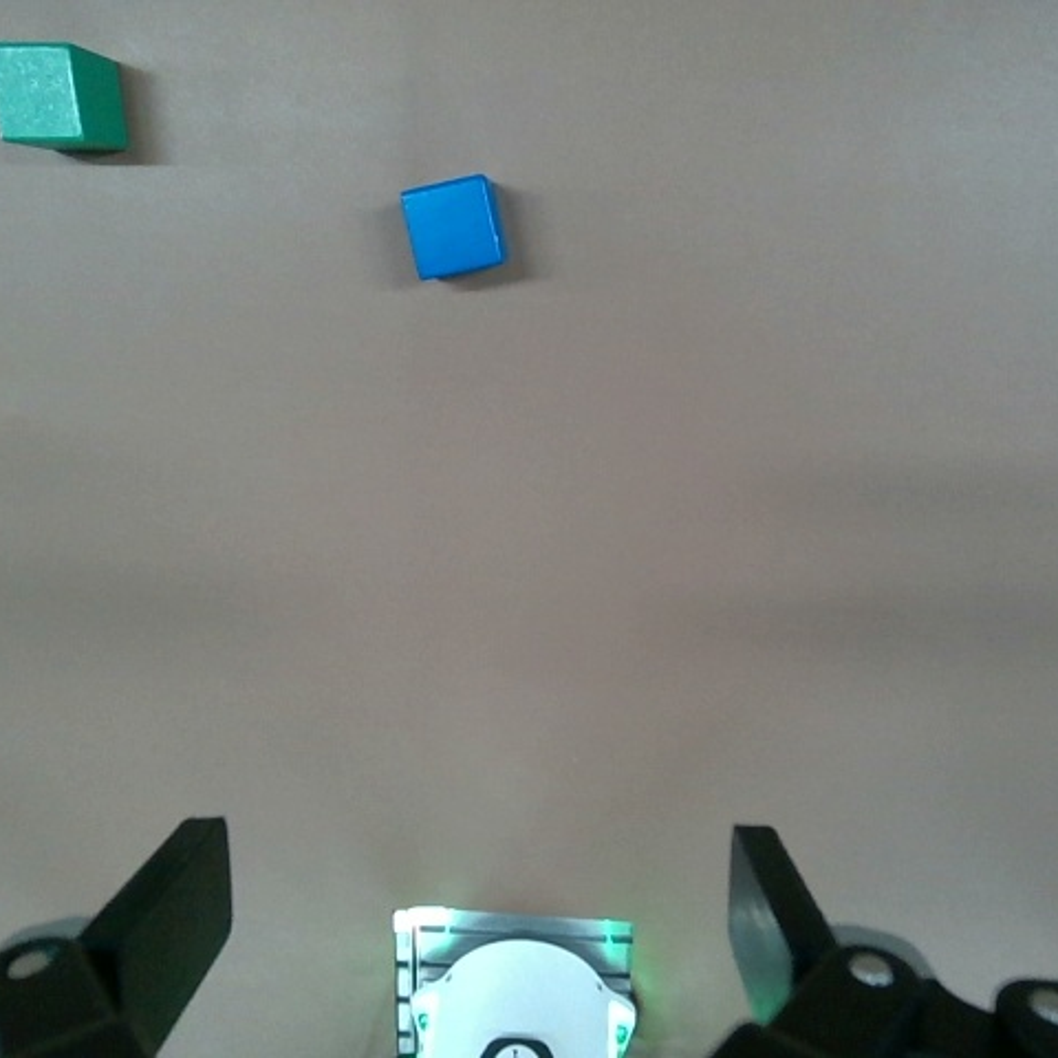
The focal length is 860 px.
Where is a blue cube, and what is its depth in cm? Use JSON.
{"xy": [455, 219], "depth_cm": 47.7}
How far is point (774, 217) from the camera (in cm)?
51.9
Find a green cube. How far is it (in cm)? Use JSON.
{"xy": [58, 98], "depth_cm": 46.5}
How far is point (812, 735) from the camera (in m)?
0.631
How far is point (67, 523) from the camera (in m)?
0.602
